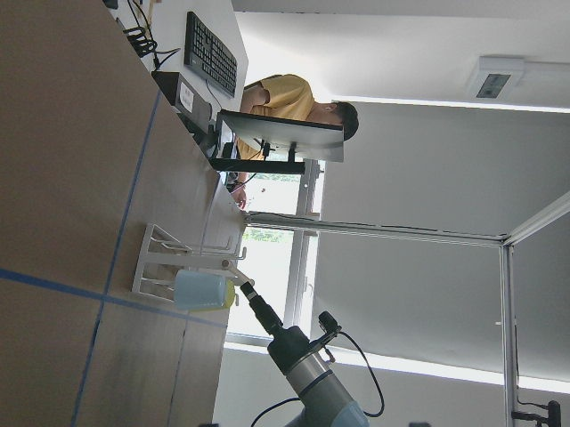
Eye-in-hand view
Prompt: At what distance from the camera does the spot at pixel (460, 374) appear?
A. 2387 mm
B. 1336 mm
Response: A

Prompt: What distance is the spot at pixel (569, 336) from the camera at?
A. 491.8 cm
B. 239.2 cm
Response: B

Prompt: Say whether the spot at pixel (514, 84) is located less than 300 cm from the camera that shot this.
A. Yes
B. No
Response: A

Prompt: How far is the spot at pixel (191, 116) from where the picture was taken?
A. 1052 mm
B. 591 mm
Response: A

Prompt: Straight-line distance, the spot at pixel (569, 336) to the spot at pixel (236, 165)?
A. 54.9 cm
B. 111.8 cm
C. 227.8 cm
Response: C

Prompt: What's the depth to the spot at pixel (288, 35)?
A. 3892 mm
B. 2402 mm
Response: B

